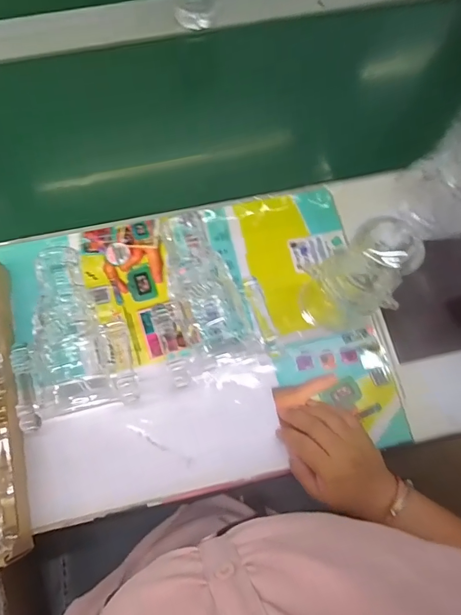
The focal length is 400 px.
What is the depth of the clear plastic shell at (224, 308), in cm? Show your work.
Edges: (171, 215), (250, 386)
Physical size ≈ 21.6 cm
Size in pixels = √((250 - 171)² + (386 - 215)²) = 188 px
Depth = focal length × physical size / size in pixels = 400 × 21.6 / 188 = 46.0 cm
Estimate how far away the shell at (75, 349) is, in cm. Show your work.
Edges: (67, 244), (67, 413)
Physical size ≈ 18.7 cm
Size in pixels = 413 - 244 = 169 px
Depth = focal length × physical size / size in pixels = 400 × 18.7 / 169 = 44.3 cm
